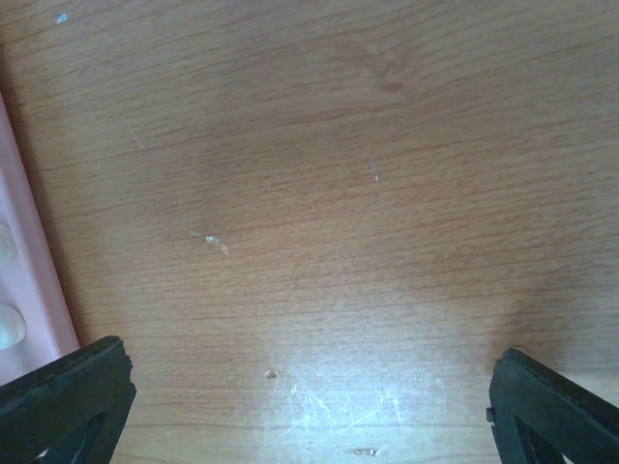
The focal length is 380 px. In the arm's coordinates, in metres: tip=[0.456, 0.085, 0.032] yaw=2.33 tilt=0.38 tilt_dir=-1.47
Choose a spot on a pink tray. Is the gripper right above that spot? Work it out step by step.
Pink tray: at (29, 280)
Spot straight below the gripper: (334, 331)
Error right in the picture ≈ -0.104 m
Error up in the picture ≈ 0.009 m
Picture right, in the arm's axes = (cos(yaw), sin(yaw)) = (cos(2.33), sin(2.33)) = (-0.688, 0.725)
Picture up, in the arm's axes = (-sin(yaw), cos(yaw)) = (-0.725, -0.688)
Move = error right · picture right + error up · picture up = -0.104 · (-0.688, 0.725) + 0.009 · (-0.725, -0.688) = (0.065, -0.082) m
Goal = tip + move = (0.456, 0.085) + (0.065, -0.082) = (0.521, 0.003) m
Length of the move = √(0.065² + (-0.082)²) = 0.105 m
Lined up (within 0.02 m)? 0.105 ≥ 0.02, so no
